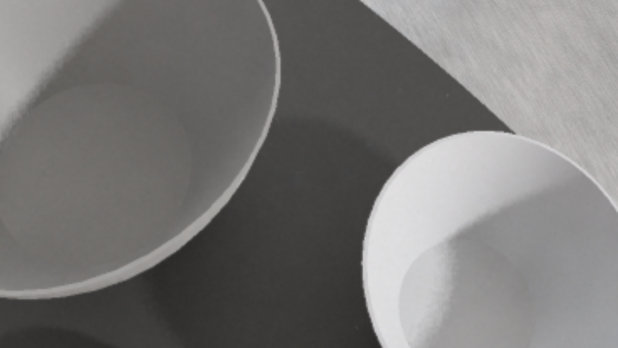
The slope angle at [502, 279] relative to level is 0°.
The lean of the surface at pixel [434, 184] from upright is 27°.
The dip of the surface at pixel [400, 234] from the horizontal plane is 63°.
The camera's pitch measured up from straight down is 29°.
